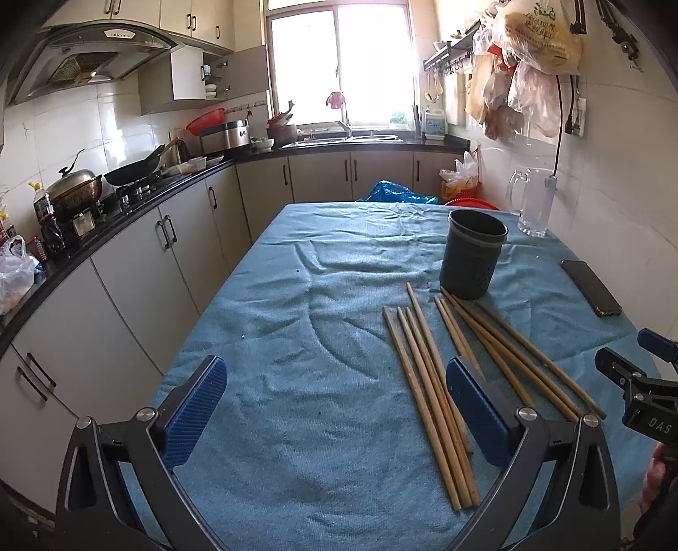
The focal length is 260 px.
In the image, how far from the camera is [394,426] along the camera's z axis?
0.20m

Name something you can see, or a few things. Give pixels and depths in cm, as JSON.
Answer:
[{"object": "blue cloth", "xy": [297, 339], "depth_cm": 28.8}]

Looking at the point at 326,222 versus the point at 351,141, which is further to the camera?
the point at 351,141

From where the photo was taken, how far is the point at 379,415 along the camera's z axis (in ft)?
0.68

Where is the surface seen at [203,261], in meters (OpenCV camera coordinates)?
(-0.687, -0.109, 1.218)

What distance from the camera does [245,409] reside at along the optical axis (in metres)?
0.21

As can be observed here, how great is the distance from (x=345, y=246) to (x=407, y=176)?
1176 millimetres

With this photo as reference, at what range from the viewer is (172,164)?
4.634 feet

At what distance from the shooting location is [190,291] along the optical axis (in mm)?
1104

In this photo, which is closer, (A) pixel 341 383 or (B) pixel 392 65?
(A) pixel 341 383

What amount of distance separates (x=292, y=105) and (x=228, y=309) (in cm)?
178.7

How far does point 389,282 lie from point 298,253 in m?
0.17

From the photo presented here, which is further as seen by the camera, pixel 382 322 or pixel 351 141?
pixel 351 141

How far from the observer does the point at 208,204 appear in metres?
1.22

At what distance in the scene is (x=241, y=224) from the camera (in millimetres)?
1633

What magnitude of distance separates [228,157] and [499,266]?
1.61m

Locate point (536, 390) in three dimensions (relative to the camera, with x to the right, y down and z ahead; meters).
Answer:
(0.210, 0.113, 0.197)

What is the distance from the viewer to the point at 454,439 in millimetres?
175
